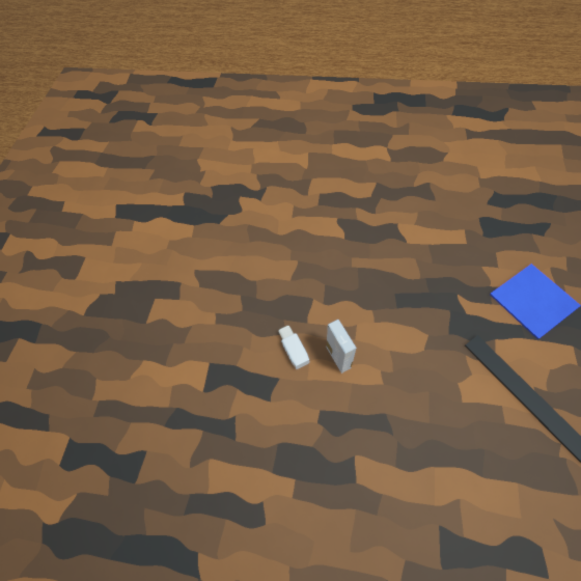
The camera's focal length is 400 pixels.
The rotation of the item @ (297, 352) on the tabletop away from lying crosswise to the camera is 64 deg.
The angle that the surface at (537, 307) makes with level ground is 0 deg.
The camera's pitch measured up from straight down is 28 deg.
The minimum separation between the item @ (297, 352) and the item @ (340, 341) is 0.02 metres.
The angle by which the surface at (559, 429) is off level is 1 deg.
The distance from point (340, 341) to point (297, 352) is 0.05 metres.
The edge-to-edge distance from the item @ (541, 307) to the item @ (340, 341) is 0.15 metres.
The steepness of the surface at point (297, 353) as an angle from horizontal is 1 deg.
